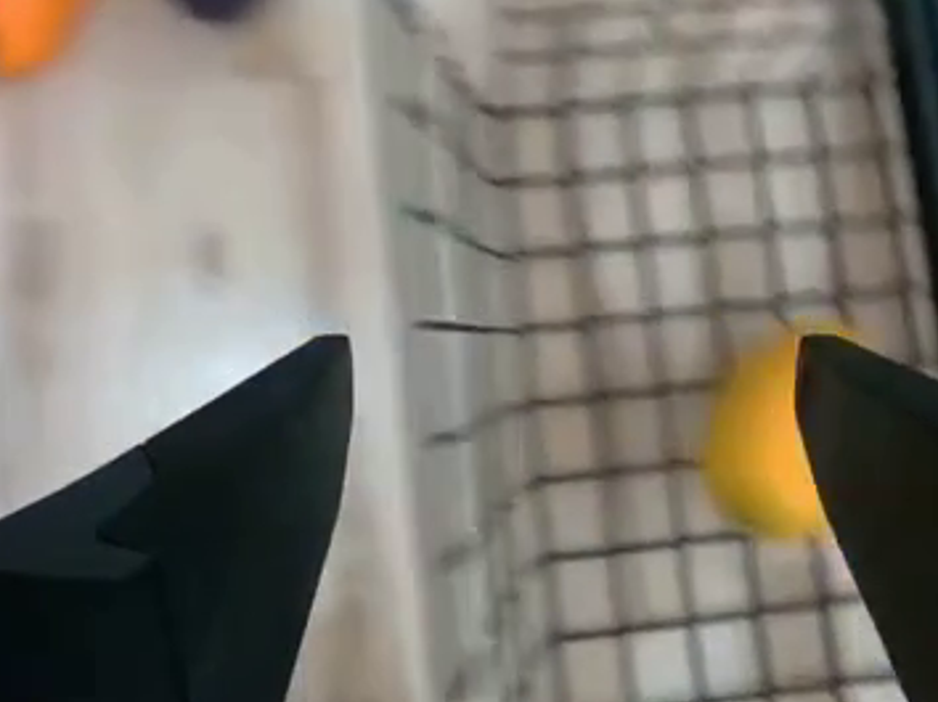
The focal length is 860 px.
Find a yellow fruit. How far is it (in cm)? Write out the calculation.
Location: (759, 470)
Endpoints: (761, 533), (780, 333)
Span in pixels = √((780 - 761)² + (533 - 333)²) = 201 px
True span ≈ 6.6 cm
Distance from the camera = focal length × true span / span in pixels = 860 × 6.6 / 201 = 28.2 cm
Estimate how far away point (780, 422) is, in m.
0.282
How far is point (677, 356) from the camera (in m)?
0.331
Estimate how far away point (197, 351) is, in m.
0.322
